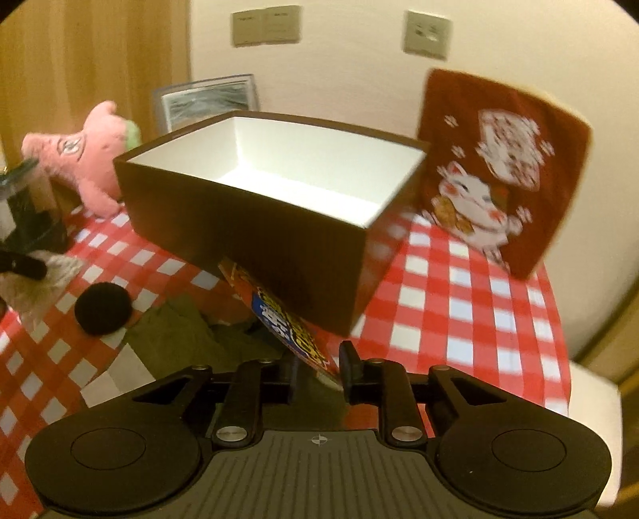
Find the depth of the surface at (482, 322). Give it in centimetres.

27.8 centimetres

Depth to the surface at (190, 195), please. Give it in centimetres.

24.9 centimetres

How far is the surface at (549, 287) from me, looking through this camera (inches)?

12.5 inches

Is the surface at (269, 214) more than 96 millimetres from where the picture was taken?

yes

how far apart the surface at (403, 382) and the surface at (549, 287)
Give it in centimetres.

37.6 centimetres

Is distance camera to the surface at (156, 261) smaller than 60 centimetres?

yes

